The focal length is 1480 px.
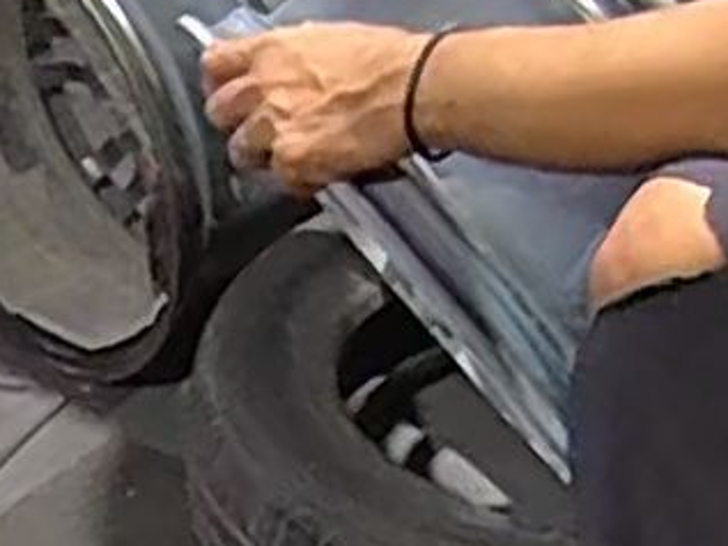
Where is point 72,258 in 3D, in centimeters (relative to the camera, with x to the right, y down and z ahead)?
(-26.7, -1.4, 136.6)

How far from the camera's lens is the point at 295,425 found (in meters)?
0.984

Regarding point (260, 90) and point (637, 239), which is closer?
point (637, 239)

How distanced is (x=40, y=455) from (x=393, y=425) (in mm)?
283

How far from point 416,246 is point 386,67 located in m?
0.098

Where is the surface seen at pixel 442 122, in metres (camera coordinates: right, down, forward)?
(0.037, -0.070, 0.693)

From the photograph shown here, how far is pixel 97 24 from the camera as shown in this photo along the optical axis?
1.073m

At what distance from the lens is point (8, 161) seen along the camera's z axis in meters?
1.383

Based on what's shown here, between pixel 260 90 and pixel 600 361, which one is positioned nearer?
pixel 600 361

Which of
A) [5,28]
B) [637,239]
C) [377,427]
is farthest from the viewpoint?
[5,28]

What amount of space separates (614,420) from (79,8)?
0.606 meters

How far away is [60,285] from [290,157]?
63.6 centimetres

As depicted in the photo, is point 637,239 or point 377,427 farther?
point 377,427

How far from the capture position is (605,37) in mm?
630

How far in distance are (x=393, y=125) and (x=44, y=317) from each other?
67.0 centimetres

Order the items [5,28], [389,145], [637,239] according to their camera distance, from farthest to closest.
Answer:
1. [5,28]
2. [389,145]
3. [637,239]

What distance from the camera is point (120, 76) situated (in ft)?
3.569

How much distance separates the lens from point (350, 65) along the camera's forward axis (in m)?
0.740

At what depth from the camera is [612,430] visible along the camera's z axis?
0.615 metres

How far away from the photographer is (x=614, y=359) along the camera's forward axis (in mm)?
594

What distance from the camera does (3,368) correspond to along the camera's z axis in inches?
51.77

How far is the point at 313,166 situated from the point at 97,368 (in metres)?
0.564

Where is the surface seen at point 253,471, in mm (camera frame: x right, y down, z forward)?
(-70, 126, 950)
